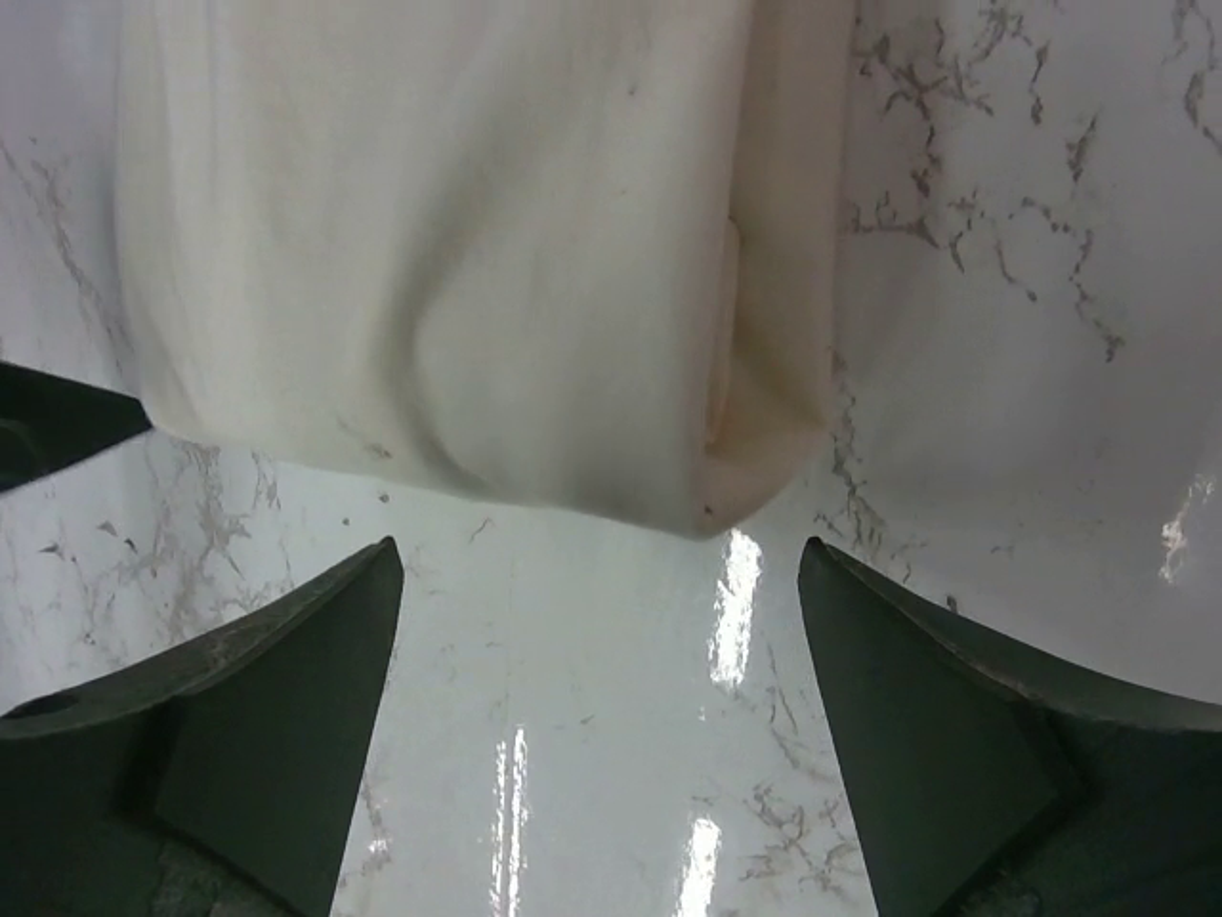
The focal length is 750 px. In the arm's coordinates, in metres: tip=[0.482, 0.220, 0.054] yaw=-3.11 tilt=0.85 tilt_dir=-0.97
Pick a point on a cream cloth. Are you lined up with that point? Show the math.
Cream cloth: pixel (489, 249)
Spot straight below the gripper: (683, 521)
Offset right in the picture ≈ -0.003 m
Offset up in the picture ≈ 0.059 m
Picture right, in the arm's axes = (cos(yaw), sin(yaw)) = (cos(-3.11), sin(-3.11)) = (-1.000, -0.032)
Picture up, in the arm's axes = (-sin(yaw), cos(yaw)) = (0.032, -1.000)
Move = offset right × picture right + offset up × picture up = -0.003 × (-1.000, -0.032) + 0.059 × (0.032, -1.000) = (0.005, -0.059) m
Goal = tip + move = (0.482, 0.220) + (0.005, -0.059) = (0.487, 0.161) m
Length of the move = √(0.005² + (-0.059)²) = 0.059 m
Lined up (within 0.02 m)? 0.059 ≥ 0.02, so no
